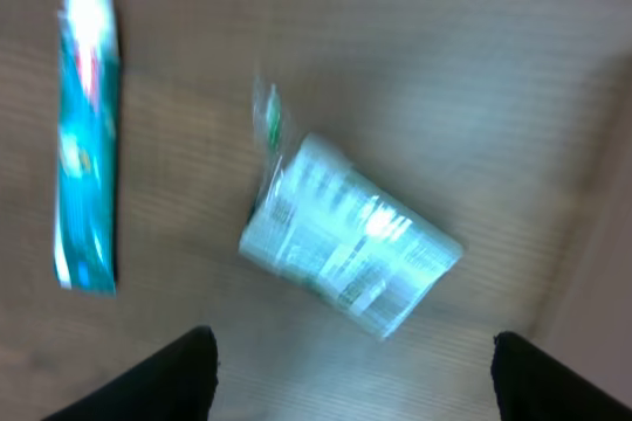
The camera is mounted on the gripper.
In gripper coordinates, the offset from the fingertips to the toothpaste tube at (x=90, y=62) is 11.8 centimeters to the left, 5.8 centimeters up and 10.8 centimeters forward.
